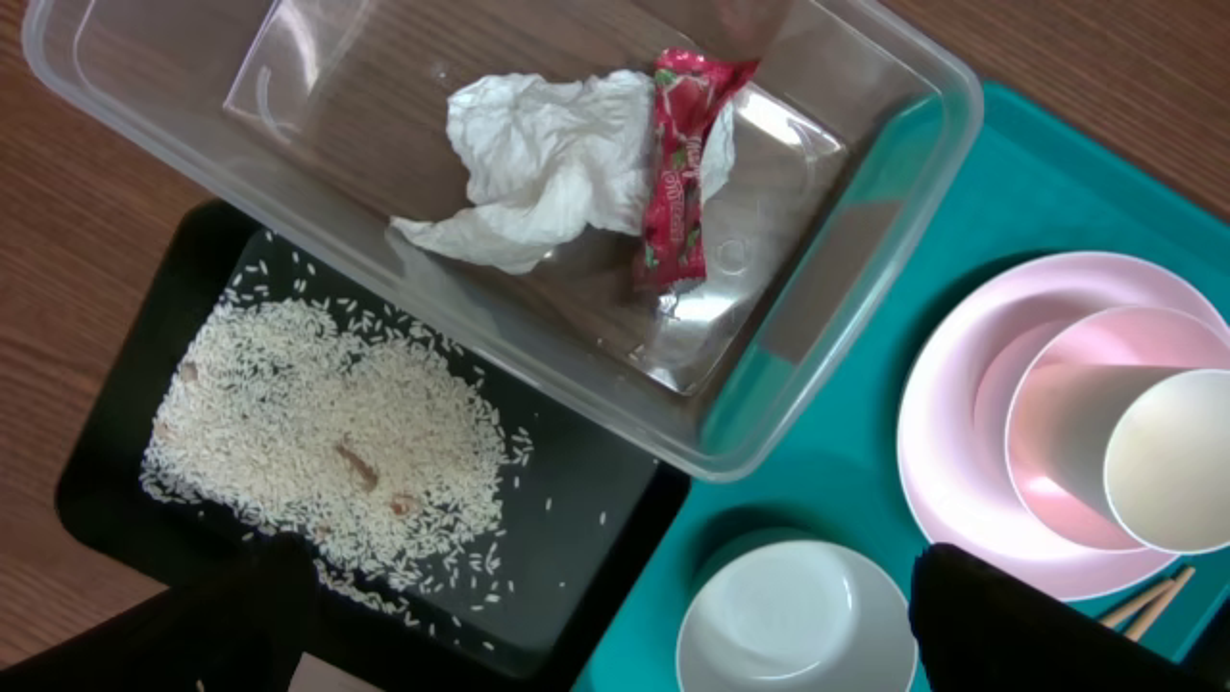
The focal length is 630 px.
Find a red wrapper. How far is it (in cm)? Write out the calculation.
Position in the image: (698, 83)
Opposite edges: (665, 292), (707, 59)
Apparent span = √((707 - 665)² + (292 - 59)²) = 237 px
Actual span ≈ 11.7 cm
Depth = focal length × actual span / apparent span = 630 × 11.7 / 237 = 31.1 cm
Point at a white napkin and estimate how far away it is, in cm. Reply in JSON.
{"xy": [552, 141], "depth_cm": 28.6}
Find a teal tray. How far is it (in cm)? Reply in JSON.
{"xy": [1048, 195], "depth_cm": 32.8}
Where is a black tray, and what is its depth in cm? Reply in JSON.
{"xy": [590, 471], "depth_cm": 34.3}
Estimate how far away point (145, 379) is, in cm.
31.6
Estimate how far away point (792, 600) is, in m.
0.348
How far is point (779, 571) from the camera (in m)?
0.345
